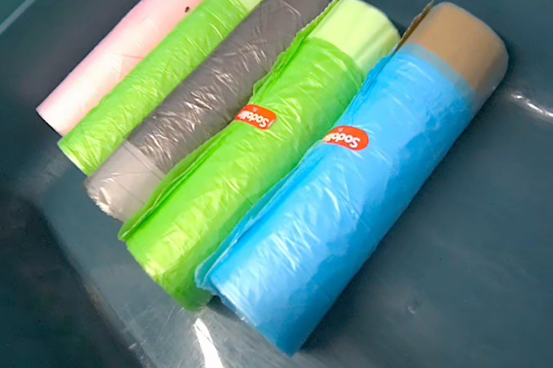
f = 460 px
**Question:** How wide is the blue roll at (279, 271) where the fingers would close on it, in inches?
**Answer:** 1.6 in.

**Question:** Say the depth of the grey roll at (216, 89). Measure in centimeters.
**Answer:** 22.5 cm.

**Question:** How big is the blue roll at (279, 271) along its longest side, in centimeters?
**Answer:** 14.8 cm.

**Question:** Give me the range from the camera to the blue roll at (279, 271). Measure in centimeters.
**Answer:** 16.8 cm.

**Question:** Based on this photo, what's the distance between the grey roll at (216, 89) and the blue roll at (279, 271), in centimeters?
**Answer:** 9.8 cm.

